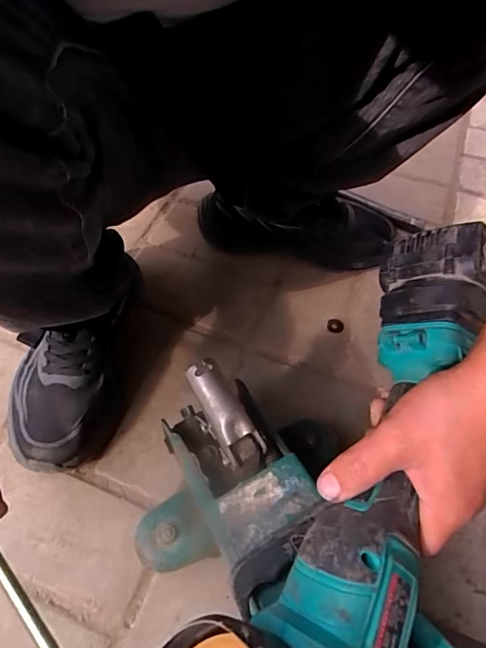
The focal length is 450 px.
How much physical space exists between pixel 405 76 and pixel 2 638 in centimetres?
53.6

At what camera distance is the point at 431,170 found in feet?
2.26

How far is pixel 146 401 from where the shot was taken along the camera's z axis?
0.49 m

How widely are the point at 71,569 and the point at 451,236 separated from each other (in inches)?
16.34

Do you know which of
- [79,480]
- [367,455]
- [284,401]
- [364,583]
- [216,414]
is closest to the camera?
[364,583]

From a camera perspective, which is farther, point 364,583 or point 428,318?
point 428,318

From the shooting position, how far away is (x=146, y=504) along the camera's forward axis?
0.44m

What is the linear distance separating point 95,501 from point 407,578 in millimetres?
299

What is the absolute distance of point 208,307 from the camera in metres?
0.56

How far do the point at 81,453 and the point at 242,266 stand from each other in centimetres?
29.3

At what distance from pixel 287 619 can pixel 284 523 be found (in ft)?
0.29

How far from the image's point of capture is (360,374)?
50.4cm

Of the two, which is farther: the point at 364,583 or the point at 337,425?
the point at 337,425

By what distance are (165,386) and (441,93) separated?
1.231 ft

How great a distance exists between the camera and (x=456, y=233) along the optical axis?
12.08 inches

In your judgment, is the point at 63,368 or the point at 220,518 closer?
the point at 220,518

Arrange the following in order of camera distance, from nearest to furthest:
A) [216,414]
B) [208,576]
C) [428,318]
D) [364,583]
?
1. [364,583]
2. [428,318]
3. [216,414]
4. [208,576]

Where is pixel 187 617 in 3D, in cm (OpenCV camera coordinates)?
(-4.6, 24.4, 38.7)

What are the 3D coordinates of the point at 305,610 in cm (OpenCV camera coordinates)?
(3.1, 14.1, 22.8)

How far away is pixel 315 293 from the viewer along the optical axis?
0.57m

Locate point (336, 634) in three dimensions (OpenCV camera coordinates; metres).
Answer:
(0.044, 0.144, 0.216)

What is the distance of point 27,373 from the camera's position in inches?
17.85

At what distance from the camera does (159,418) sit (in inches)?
18.96
